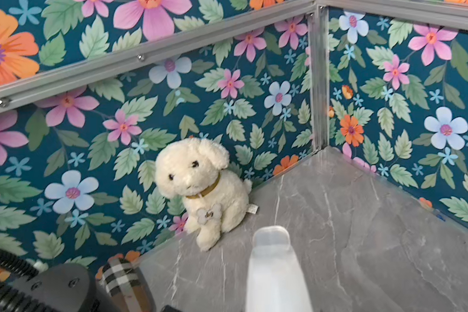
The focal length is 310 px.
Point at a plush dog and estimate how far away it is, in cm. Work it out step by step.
Position in the image: (192, 163)
Endpoints: (170, 144), (234, 227)
Span in the image = √((234 - 170)² + (227 - 144)²) = 105 px
True span ≈ 22.7 cm
Depth = focal length × true span / span in the image = 310 × 22.7 / 105 = 67.0 cm
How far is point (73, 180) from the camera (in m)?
0.60
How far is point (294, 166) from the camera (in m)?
0.89
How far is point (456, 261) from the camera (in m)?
0.61
